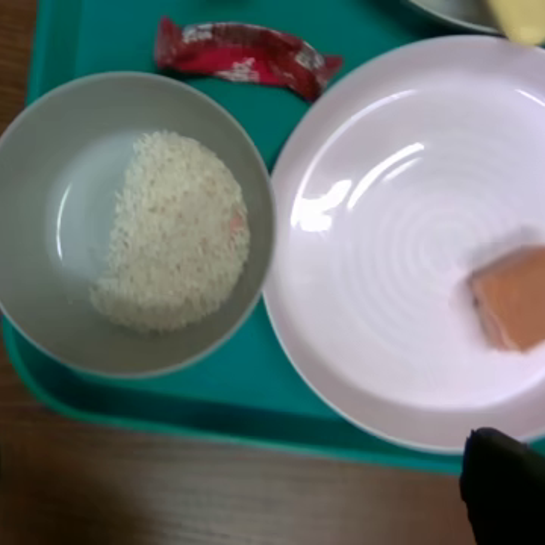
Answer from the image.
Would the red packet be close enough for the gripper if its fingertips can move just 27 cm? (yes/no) Yes.
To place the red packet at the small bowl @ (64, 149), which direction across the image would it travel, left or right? Left.
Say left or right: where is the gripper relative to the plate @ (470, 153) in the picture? Left.
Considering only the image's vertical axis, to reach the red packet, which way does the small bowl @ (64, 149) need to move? Up.
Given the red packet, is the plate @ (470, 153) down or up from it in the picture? Down.
